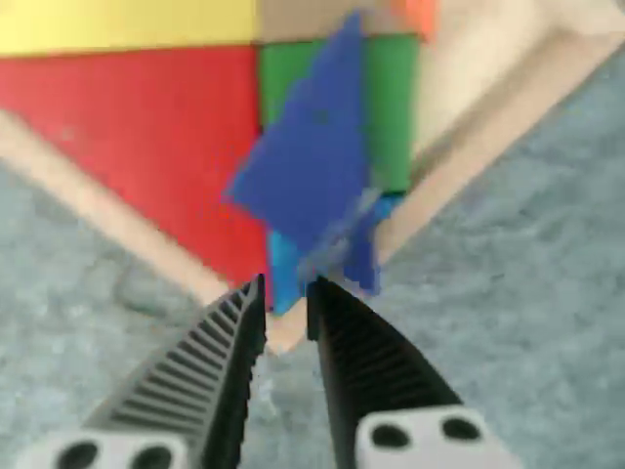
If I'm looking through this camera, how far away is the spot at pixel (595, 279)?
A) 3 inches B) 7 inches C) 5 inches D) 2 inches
C
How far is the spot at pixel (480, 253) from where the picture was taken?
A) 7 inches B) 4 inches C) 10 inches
B
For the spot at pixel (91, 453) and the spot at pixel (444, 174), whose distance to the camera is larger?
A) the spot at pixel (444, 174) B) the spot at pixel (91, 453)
A
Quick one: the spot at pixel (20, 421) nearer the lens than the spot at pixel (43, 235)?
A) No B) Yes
A
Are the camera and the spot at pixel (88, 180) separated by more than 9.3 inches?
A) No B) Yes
A
